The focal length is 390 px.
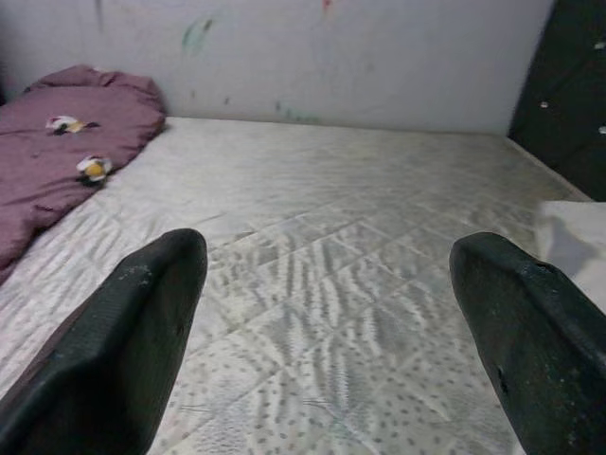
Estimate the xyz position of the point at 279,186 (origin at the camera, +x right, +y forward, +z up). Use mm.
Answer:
(-64, 953, 100)

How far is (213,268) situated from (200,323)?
12.7cm

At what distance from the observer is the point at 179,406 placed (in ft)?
1.504

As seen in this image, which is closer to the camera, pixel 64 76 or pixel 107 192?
pixel 107 192

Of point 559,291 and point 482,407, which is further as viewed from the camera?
point 482,407

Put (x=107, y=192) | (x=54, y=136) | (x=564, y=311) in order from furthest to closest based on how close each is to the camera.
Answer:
(x=54, y=136) → (x=107, y=192) → (x=564, y=311)

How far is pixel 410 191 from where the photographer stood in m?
0.970

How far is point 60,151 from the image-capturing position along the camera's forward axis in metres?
0.976

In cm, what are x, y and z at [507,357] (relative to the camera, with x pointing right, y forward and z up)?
(4.0, 7.6, -2.6)

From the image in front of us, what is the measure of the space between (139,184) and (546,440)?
973mm

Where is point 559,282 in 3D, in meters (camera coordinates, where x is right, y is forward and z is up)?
(0.045, 0.069, -0.010)

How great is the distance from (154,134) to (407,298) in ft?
3.034

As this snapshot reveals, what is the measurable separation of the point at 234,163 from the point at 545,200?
0.815 m

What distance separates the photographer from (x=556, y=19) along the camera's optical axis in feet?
3.797

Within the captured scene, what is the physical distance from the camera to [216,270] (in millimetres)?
672

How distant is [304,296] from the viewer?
2.071 ft

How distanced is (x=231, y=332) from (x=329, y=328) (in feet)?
0.468

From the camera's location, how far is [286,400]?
0.473 metres

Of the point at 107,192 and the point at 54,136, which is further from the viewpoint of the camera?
the point at 54,136

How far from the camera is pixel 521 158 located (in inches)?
47.56

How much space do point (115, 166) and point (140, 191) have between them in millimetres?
148

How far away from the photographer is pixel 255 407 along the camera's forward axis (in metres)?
0.464

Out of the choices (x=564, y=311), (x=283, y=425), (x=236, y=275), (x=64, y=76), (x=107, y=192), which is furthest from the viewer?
(x=64, y=76)
